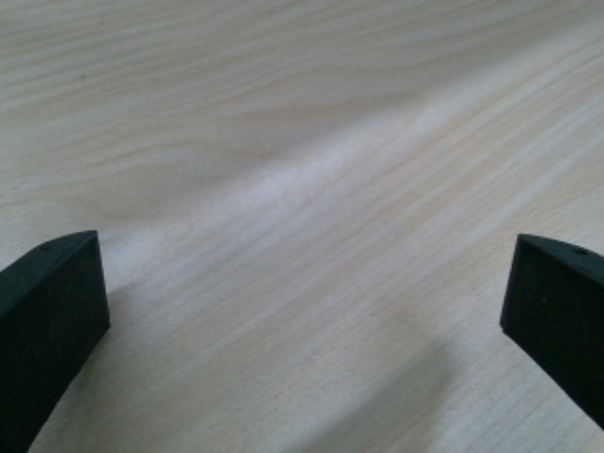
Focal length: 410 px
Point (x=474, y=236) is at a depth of 20.9 centimetres.
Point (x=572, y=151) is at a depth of 26.2 centimetres.
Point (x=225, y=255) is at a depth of 17.3 centimetres.
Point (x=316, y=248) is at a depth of 18.5 centimetres.
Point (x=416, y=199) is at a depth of 21.3 centimetres.
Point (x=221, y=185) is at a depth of 19.0 centimetres.
